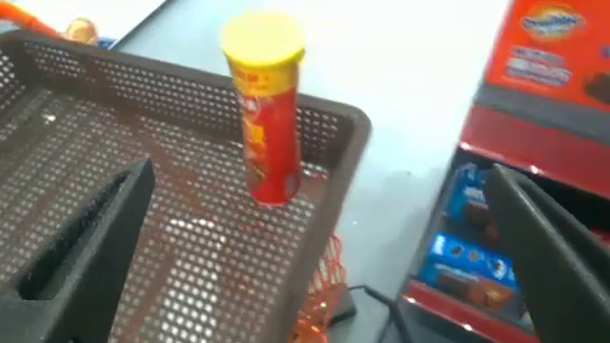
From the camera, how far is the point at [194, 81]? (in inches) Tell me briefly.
Relative to the camera, the point at [194, 81] sits at a depth of 20.5 inches.

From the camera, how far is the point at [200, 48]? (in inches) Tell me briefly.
Relative to the camera, the point at [200, 48] sits at a depth of 79.0 inches.

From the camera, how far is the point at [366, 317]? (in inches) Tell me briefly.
Relative to the camera, the point at [366, 317] sits at a depth of 44.9 inches.

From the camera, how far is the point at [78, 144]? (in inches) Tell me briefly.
Relative to the camera, the point at [78, 144] sits at a depth of 21.8 inches.

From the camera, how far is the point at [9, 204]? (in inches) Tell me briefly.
Relative to the camera, the point at [9, 204] sits at a depth of 19.7 inches.

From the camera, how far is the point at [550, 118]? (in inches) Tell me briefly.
Relative to the camera, the point at [550, 118] sits at a depth of 15.2 inches.

